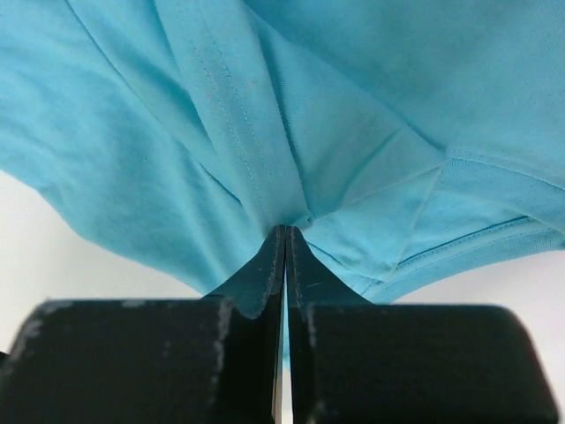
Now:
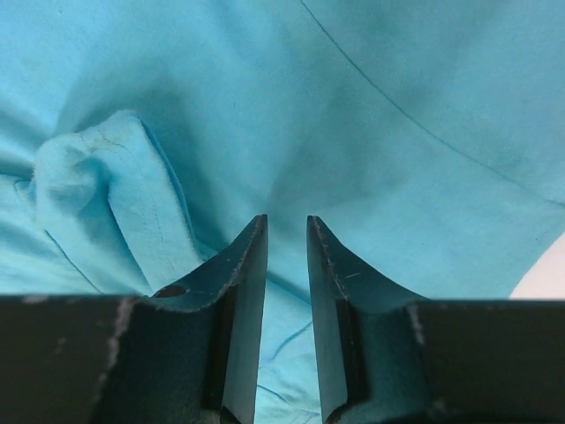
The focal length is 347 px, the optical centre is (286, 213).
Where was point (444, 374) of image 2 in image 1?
on the gripper
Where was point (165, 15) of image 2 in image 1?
out of view
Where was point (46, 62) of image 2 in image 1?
out of view
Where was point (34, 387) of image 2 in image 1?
on the gripper
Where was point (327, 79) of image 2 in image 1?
out of view
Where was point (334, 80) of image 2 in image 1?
out of view
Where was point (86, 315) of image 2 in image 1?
on the gripper
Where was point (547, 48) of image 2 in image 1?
out of view
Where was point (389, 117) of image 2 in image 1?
out of view
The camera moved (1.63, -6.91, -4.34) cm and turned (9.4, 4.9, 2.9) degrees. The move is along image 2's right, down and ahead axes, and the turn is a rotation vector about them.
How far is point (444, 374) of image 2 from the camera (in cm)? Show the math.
In image 1: it moves with the camera, so can't triangulate
Depth by eye: about 3.2 cm
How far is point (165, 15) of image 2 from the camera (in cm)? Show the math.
In image 1: out of view, so can't triangulate
Depth by eye: about 11.8 cm
